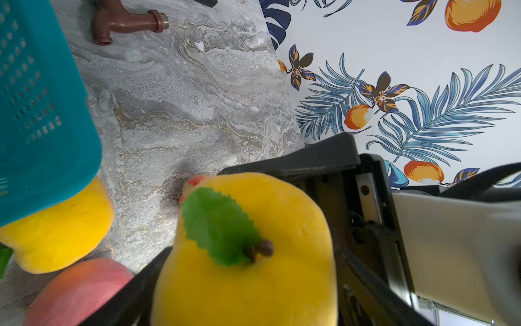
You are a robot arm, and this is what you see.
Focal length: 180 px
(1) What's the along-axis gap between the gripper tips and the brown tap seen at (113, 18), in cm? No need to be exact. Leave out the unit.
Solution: 21
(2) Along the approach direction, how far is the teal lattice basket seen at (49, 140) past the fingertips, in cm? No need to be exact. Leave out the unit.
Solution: 7
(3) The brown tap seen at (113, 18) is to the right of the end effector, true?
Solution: no
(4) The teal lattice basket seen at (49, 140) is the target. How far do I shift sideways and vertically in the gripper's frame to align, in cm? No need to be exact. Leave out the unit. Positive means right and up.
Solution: [-17, 3]
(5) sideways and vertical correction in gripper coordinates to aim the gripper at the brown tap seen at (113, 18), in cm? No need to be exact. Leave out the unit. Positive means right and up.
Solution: [-18, 13]
